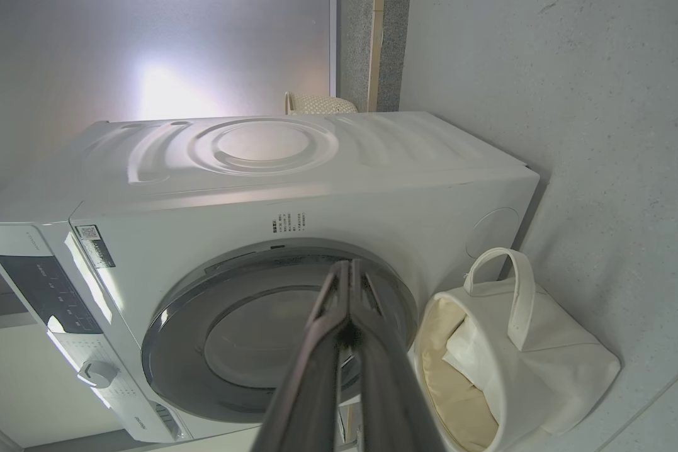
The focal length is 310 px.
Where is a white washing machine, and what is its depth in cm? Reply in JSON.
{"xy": [163, 240], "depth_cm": 36.7}
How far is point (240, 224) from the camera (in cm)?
38.3
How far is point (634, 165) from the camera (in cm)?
37.9
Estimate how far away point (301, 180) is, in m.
0.429
